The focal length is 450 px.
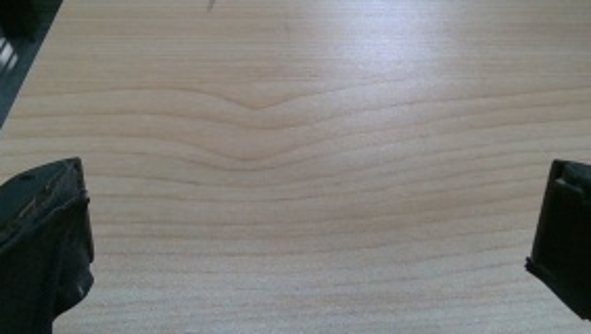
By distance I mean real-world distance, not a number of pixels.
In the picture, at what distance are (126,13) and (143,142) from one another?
83mm

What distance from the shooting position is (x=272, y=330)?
11.1 centimetres

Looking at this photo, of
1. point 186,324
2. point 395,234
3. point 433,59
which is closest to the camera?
point 186,324

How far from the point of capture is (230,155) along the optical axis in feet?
0.486

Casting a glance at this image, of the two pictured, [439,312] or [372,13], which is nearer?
[439,312]

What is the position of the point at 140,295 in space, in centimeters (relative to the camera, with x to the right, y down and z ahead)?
(-4.0, 3.3, 11.5)

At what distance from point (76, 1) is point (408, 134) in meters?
0.163

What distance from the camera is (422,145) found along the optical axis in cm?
15.7

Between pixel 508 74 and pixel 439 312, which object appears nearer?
pixel 439 312

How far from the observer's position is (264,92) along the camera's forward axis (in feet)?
0.554

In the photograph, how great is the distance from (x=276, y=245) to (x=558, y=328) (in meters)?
0.074

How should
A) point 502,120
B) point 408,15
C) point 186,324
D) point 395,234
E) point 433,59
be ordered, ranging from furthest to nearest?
point 408,15 > point 433,59 > point 502,120 > point 395,234 > point 186,324

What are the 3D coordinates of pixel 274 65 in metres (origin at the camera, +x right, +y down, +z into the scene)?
(-0.009, -0.040, 0.180)

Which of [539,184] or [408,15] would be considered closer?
[539,184]

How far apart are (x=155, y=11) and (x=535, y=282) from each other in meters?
0.180

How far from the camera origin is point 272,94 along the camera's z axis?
0.169 metres

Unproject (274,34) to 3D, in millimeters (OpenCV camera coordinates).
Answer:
(-9, -57, 194)

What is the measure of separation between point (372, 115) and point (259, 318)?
0.276 feet

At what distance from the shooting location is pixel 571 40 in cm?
20.3

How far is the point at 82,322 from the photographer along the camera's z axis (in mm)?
109

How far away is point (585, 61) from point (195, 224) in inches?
6.76

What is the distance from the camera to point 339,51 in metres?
0.189

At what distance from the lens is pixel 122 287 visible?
11.6 cm
